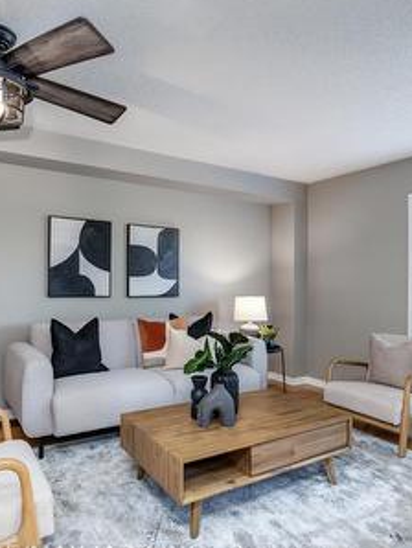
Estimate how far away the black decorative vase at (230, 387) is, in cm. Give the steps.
Endpoints: (212, 373), (239, 407)
Actual size ≈ 27.0 cm
Size in the image = √((239 − 212)² + (407 − 373)²) = 43 px
Focal length ≈ 390 px
Distance from the camera = focal length × actual size / size in the image = 390 × 27.0 / 43 = 244.9 cm
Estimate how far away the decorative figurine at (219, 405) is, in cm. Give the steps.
Endpoints: (222, 384), (222, 426)
Actual size ≈ 24.8 cm
Size in the image = 426 − 384 = 42 px
Distance from the camera = focal length × actual size / size in the image = 390 × 24.8 / 42 = 230.3 cm
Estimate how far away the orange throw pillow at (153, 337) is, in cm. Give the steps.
Endpoints: (148, 319), (148, 353)
Actual size ≈ 32.8 cm
Size in the image = 353 − 319 = 34 px
Distance from the camera = focal length × actual size / size in the image = 390 × 32.8 / 34 = 376.2 cm
